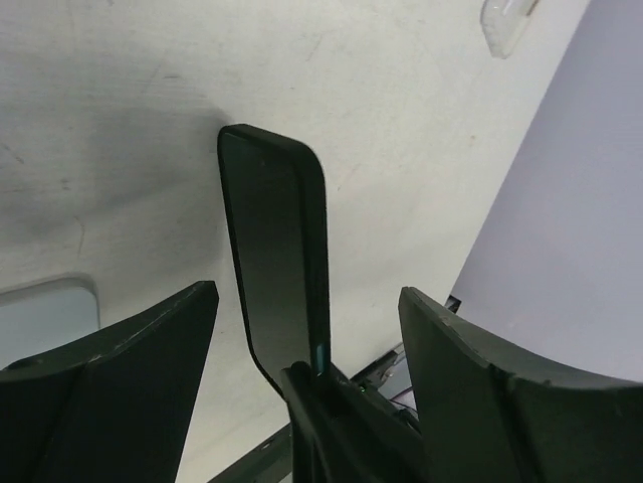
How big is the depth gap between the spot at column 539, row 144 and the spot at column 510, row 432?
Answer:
0.516 m
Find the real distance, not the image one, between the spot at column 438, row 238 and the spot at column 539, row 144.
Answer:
0.241 m
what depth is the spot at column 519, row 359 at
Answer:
0.080 m
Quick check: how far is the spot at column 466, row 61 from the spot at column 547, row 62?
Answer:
0.211 m
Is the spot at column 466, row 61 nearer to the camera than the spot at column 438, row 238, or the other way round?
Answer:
the spot at column 466, row 61
